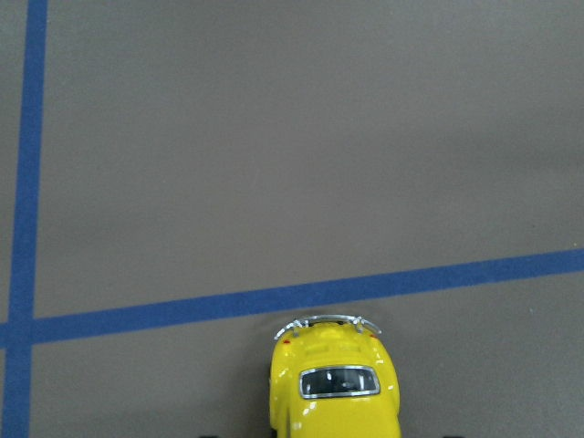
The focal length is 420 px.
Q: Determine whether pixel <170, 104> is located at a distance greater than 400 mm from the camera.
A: No.
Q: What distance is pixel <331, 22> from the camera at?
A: 228 mm.
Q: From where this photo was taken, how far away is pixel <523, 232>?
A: 191 mm.
